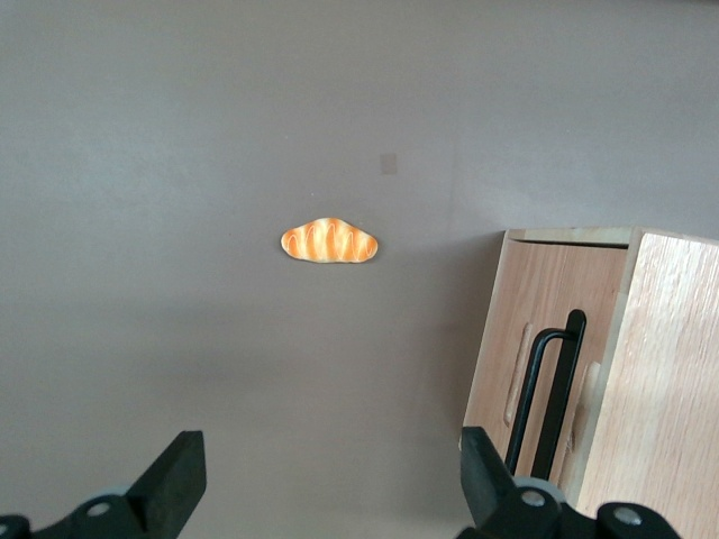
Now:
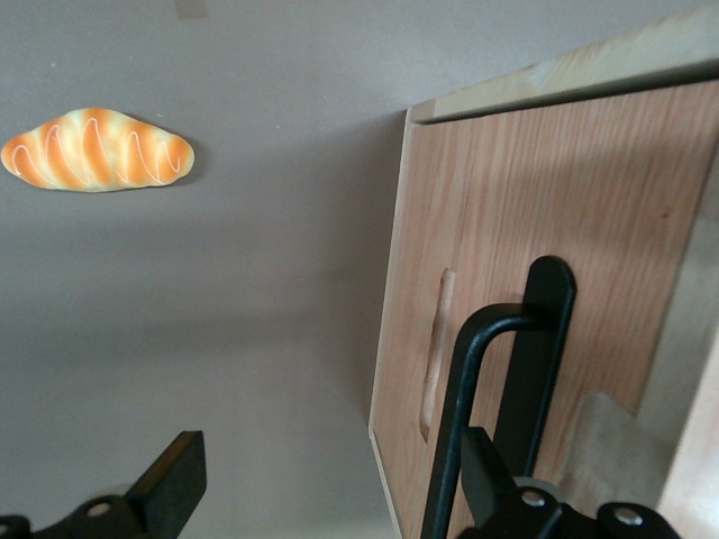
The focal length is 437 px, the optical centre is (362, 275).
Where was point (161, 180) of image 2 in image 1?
[358, 259]
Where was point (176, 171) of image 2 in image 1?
[368, 255]
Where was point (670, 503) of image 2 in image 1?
[610, 391]
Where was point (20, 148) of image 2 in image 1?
[293, 236]
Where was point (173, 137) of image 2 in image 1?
[369, 236]
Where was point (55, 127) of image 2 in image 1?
[312, 227]
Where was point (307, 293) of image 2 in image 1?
[430, 338]
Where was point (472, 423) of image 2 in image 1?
[538, 400]
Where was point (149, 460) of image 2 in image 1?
[309, 440]
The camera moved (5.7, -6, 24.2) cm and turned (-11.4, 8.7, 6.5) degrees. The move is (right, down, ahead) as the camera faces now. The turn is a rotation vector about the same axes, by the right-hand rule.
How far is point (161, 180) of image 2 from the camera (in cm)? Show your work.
In image 1: (358, 259)
Lens distortion: small
With the camera's turn undone = (358, 259) rotated by (11.4, -8.7, -6.5) degrees = (283, 174)
Shift in x = 283 - 161 = 122 px
Pixels from centre = 283 - 362 = -79 px
Depth = (focal length * move right - pixels from centre * move ahead) / shift = (437 * 5.7 - (-79) * 24.2) / 122 = (2490.9 - (-1911.8)) / 122 = 4402.7 / 122 = 36.1 cm
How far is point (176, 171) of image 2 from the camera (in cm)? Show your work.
In image 1: (368, 255)
Lens distortion: small
With the camera's turn undone = (368, 255) rotated by (11.4, -8.7, -6.5) degrees = (293, 169)
Shift in x = 293 - 176 = 117 px
Pixels from centre = 293 - 362 = -69 px
Depth = (focal length * move right - pixels from centre * move ahead) / shift = (437 * 5.7 - (-69) * 24.2) / 117 = (2490.9 - (-1669.8)) / 117 = 4160.7 / 117 = 35.6 cm
